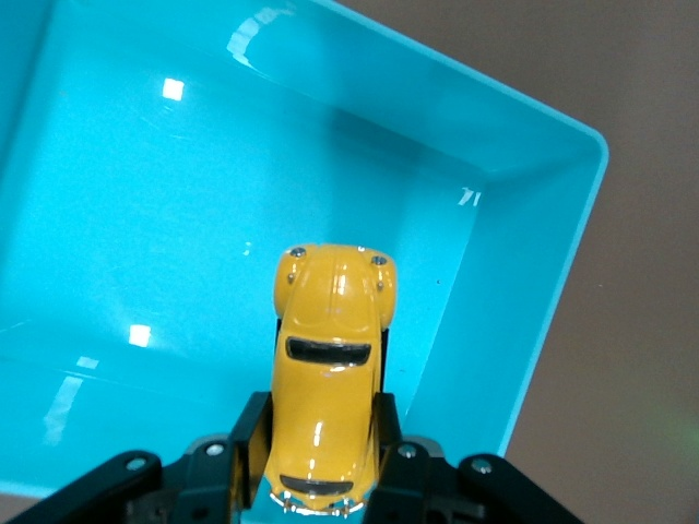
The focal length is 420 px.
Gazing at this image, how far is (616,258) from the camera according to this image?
0.353m

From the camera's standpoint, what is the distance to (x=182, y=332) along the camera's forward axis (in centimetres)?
28.1

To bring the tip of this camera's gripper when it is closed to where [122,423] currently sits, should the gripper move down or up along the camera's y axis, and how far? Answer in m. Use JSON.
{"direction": "down", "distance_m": 0.034}

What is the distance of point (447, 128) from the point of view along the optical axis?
0.858ft

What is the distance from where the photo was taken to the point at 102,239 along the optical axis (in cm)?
26.5

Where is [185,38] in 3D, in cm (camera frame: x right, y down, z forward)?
(-10.2, -13.7, 25.5)

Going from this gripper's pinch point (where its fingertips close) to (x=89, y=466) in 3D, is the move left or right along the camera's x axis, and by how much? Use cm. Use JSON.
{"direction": "left", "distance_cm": 12.3}

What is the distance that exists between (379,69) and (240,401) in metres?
0.230

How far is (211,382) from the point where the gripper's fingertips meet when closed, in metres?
0.152

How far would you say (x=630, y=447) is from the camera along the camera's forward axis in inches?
14.72

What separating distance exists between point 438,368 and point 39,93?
12.21 inches

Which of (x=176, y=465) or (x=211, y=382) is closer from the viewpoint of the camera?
(x=176, y=465)

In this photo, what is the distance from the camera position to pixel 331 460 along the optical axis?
0.477 feet

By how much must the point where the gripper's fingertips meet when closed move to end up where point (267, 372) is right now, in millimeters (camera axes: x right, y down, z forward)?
(-49, 17, 132)

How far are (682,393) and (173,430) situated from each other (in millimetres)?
428

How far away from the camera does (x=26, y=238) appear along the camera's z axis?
0.256 metres

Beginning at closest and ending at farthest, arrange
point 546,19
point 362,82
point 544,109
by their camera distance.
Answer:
1. point 544,109
2. point 362,82
3. point 546,19

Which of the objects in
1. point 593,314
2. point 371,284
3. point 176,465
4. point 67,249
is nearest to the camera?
point 176,465

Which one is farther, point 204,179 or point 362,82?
point 204,179

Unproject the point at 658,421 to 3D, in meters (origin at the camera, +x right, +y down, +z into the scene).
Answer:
(0.276, 0.143, 0.378)

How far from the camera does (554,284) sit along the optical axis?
0.743ft

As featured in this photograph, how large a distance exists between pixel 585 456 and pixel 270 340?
29.3 centimetres

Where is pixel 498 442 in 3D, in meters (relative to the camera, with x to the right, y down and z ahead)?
(0.080, 0.097, 0.228)

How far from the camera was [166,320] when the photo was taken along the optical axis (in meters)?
0.278

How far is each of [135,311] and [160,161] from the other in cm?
9.9

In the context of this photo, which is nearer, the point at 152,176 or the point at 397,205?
the point at 152,176

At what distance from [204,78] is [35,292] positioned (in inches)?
6.73
